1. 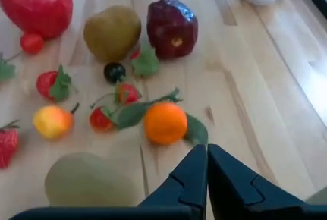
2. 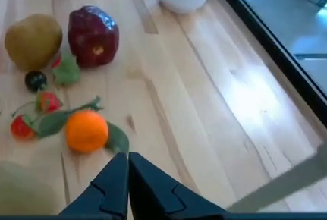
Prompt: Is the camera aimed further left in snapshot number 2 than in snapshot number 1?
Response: no

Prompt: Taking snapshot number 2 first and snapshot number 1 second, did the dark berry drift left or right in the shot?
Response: right

